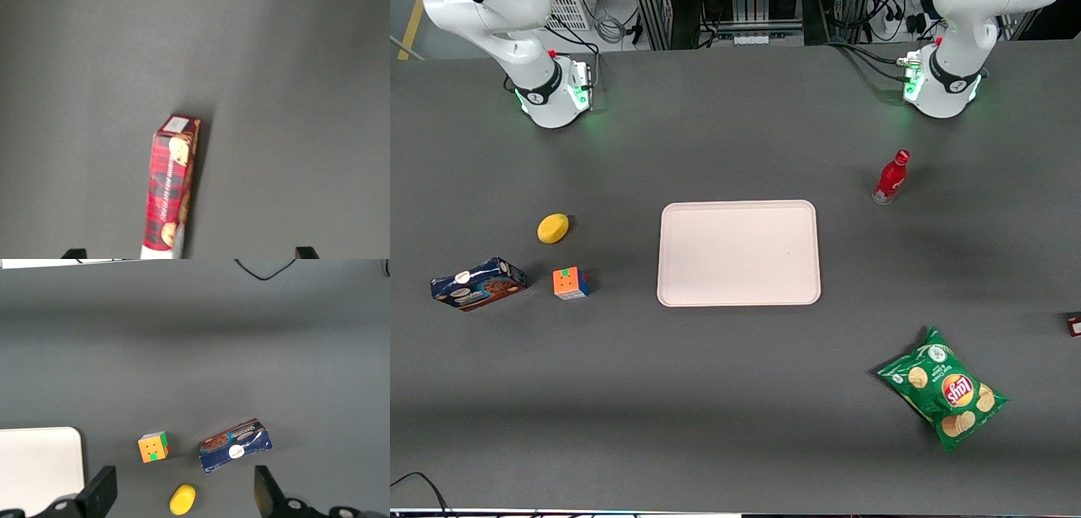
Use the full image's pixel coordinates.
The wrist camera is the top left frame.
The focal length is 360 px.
[request] The red cookie box near (x=168, y=204), relative to the gripper: left side or right side?
[reply] left
[request] How far ahead of your fingertips is the red cookie box near (x=168, y=204), counting only the way the gripper faces? No need to be exact.
[reply] approx. 24cm
